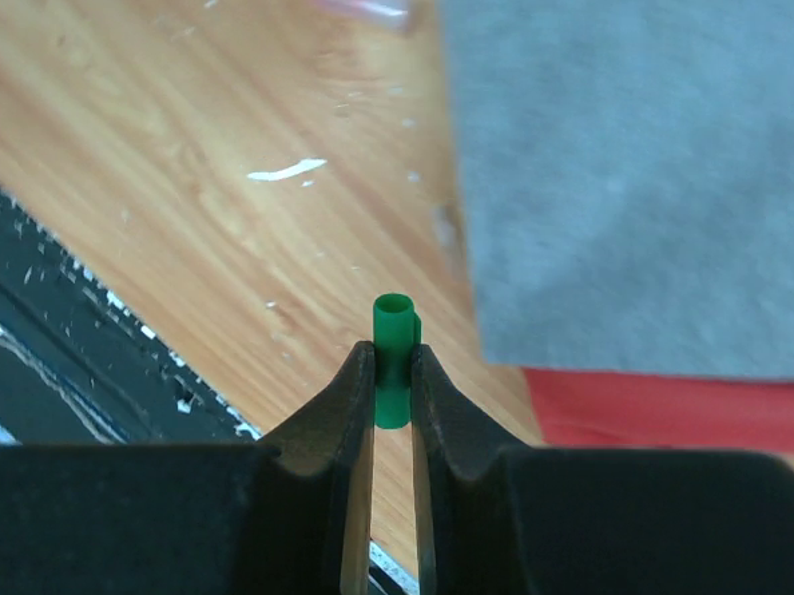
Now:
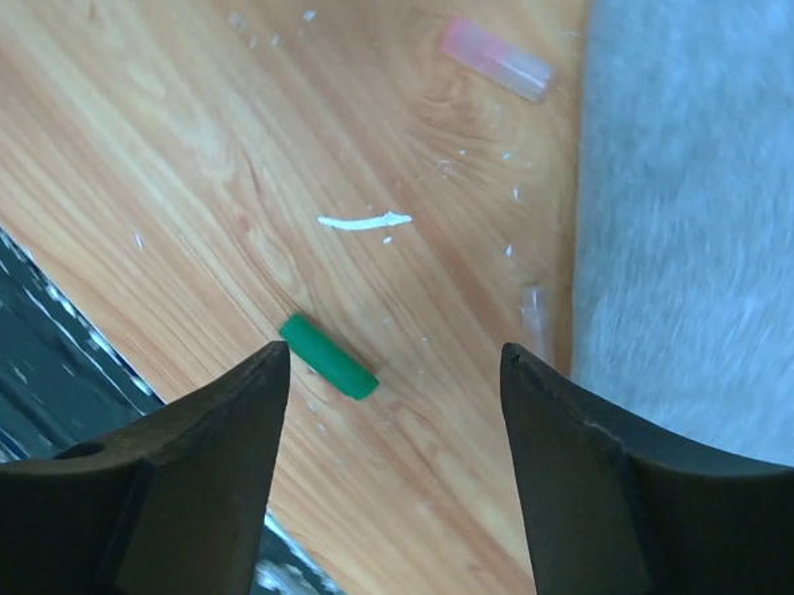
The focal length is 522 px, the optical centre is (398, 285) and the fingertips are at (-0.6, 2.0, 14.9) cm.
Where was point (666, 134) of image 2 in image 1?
[496, 37]
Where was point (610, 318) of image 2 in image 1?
[486, 222]
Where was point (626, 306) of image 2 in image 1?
[495, 207]
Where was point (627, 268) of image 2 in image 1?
[489, 170]
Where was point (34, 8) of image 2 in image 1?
[23, 46]
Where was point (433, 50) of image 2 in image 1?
[311, 8]
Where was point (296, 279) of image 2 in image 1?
[242, 229]
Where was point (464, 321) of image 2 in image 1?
[385, 246]
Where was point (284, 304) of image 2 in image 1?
[236, 251]
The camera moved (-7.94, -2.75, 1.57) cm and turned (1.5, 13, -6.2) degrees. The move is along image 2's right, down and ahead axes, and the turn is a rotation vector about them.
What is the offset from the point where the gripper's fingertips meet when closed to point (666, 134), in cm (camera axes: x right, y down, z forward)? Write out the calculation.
Match in image 1: (496, 37)
Lens distortion: small
With the camera's turn undone = (496, 37) rotated by (-1.5, -13, 6.2) degrees = (401, 64)
Parallax in x = 401 − 666 = -265 px
Pixels from centre = 401 − 398 = 3 px
Depth = (focal length × move right − pixels from centre × move ahead) ÷ parallax = (522 × (-7.94) − 3 × 1.57) ÷ (-265) = (-4144.68 − 4.71) ÷ (-265) = -4149.39 ÷ (-265) = 15.7 cm
Right of the camera = (x − centre x) × depth ÷ focal length = (666 − 398) × 15.7 ÷ 522 = 8.1 cm
Down from the camera = (y − centre y) × depth ÷ focal length = (134 − 285) × 15.7 ÷ 522 = -4.5 cm
Offset = (right, down, depth) − fingertips = (8.1, -4.5, 15.7) − (-0.6, 2.0, 14.9) = (8.7, -6.5, 0.8) cm
Between the fingers? no
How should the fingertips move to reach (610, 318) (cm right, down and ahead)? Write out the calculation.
Match in image 1: (486, 222)
Lens distortion: small
With the camera's turn undone = (486, 222) rotated by (-1.5, -13, 6.2) degrees = (372, 240)
Parallax in x = 372 − 610 = -238 px
Pixels from centre = 372 − 398 = -26 px
Depth = (focal length × move right − pixels from centre × move ahead) ÷ parallax = (522 × (-7.94) − (-26) × 1.57) ÷ (-238) = (-4144.68 − (-40.82)) ÷ (-238) = -4103.86 ÷ (-238) = 17.2 cm
Right of the camera = (x − centre x) × depth ÷ focal length = (610 − 398) × 17.2 ÷ 522 = 7.0 cm
Down from the camera = (y − centre y) × depth ÷ focal length = (318 − 285) × 17.2 ÷ 522 = 1.1 cm
Offset = (right, down, depth) − fingertips = (7.0, 1.1, 17.2) − (-0.6, 2.0, 14.9) = (7.6, -0.9, 2.3) cm
Between the fingers? no
